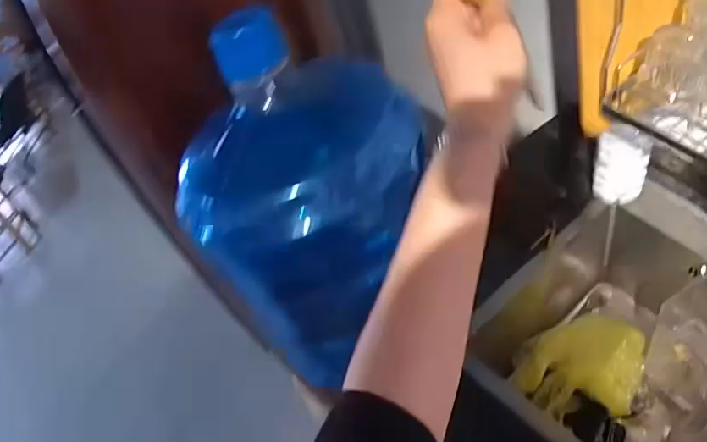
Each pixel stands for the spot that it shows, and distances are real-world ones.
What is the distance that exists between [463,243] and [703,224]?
2.053 feet

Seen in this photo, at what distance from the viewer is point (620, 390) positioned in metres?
0.723

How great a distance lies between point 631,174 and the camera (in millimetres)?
713

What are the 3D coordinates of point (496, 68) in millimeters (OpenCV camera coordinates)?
(78, -91, 289)

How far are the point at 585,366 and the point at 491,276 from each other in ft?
0.766

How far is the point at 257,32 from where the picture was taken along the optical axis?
425mm

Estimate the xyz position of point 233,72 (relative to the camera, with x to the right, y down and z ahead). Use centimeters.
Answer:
(-11.3, -13.2, 44.4)

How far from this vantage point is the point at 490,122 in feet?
0.941

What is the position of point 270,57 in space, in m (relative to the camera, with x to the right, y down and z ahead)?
(-0.081, -0.144, 0.445)

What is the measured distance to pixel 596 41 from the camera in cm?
51.7

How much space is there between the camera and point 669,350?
0.739 meters

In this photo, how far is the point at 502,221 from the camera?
78.3 cm

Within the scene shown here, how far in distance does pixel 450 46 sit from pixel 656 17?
420 millimetres

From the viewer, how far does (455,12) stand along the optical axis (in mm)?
300

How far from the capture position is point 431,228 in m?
0.299
